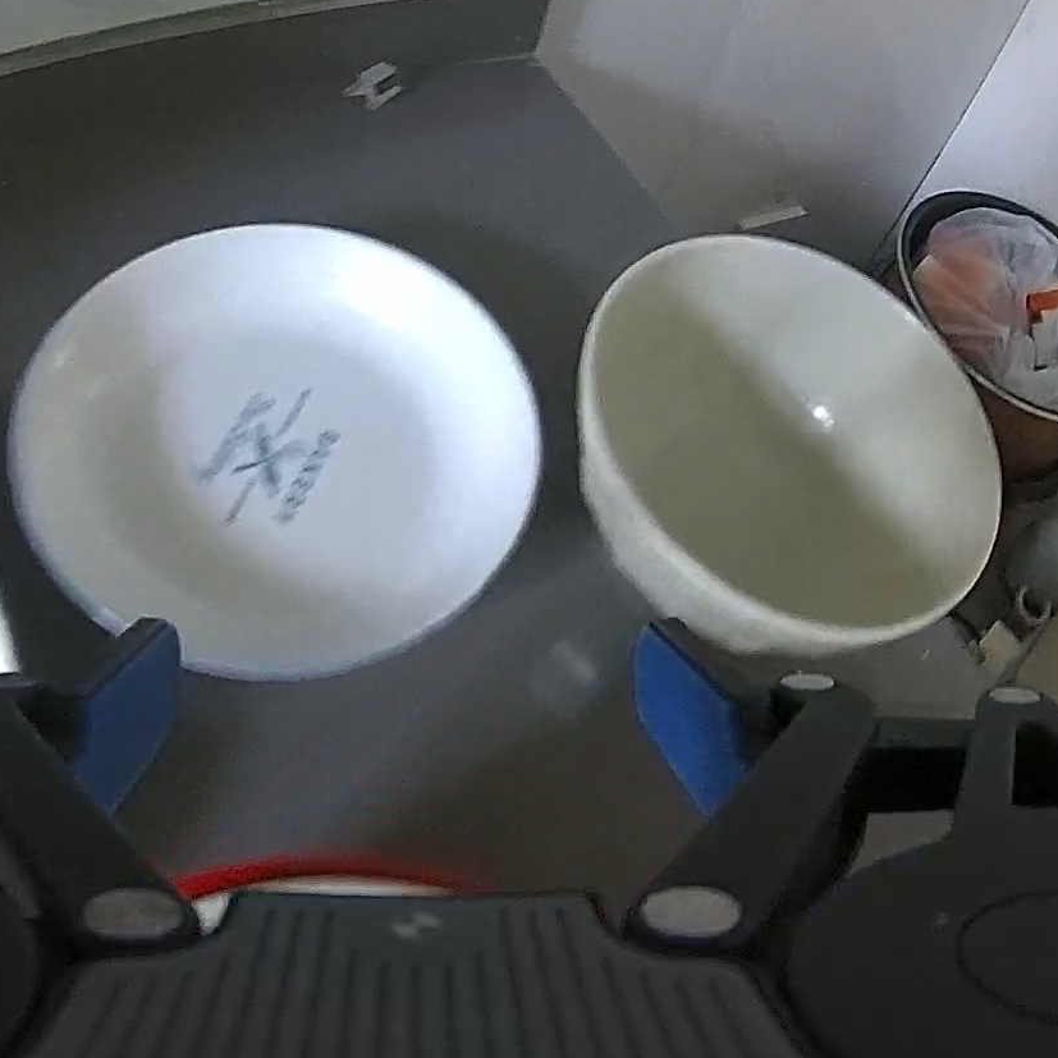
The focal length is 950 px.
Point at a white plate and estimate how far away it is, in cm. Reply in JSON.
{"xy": [276, 440], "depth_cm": 33.8}
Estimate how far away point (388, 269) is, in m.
0.36
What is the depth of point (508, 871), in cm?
26.8
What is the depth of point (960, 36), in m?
0.69
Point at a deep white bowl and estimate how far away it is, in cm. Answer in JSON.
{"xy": [788, 458], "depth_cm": 35.8}
